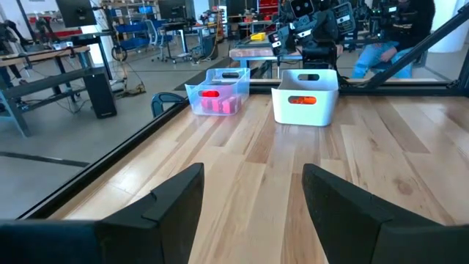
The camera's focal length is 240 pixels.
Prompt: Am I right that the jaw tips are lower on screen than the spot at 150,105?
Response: Yes

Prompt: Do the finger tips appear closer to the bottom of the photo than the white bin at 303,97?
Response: Yes

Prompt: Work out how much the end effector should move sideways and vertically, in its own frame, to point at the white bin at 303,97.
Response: 13.0 centimetres right / 4.3 centimetres down

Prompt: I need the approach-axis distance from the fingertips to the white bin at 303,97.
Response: About 39.7 centimetres

